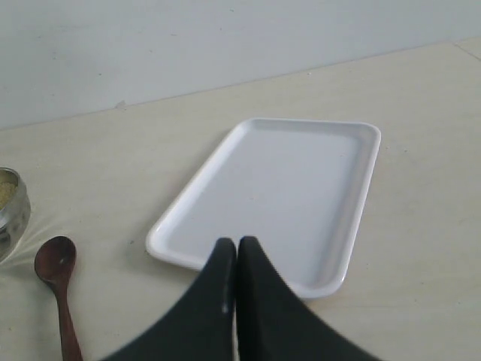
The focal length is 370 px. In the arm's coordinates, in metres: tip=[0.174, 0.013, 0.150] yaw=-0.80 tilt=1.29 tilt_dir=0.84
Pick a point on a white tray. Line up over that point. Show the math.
White tray: at (284, 182)
Spot straight below the gripper: below the image
Offset right in the image ≈ 0.016 m
Offset up in the image ≈ 0.248 m
Image right, in the arm's axes = (cos(yaw), sin(yaw)) = (cos(-0.80), sin(-0.80)) = (0.697, -0.717)
Image up, in the arm's axes = (-sin(yaw), cos(yaw)) = (0.717, 0.697)
Move = offset right · image right + offset up · image up = 0.016 · (0.697, -0.717) + 0.248 · (0.717, 0.697) = (0.189, 0.161) m
Goal = tip + move = (0.174, 0.013) + (0.189, 0.161) = (0.363, 0.174) m
Length of the move = √(0.189² + 0.161²) = 0.248 m
Lined up to begin with (within 0.02 m)? 0.248 ≥ 0.02, so no
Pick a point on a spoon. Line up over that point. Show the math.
Spoon: at (55, 255)
Spot straight below the gripper: below the image
Offset right in the image ≈ -0.224 m
Offset up in the image ≈ 0.173 m
Image right, in the arm's axes = (cos(yaw), sin(yaw)) = (cos(-0.80), sin(-0.80)) = (0.697, -0.717)
Image up, in the arm's axes = (-sin(yaw), cos(yaw)) = (0.717, 0.697)
Move = offset right · image right + offset up · image up = -0.224 · (0.697, -0.717) + 0.173 · (0.717, 0.697) = (-0.032, 0.281) m
Goal = tip + move = (0.174, 0.013) + (-0.032, 0.281) = (0.142, 0.294) m
Length of the move = √((-0.032)² + 0.281²) = 0.283 m
Lined up to begin with (within 0.02 m)? 0.283 ≥ 0.02, so no
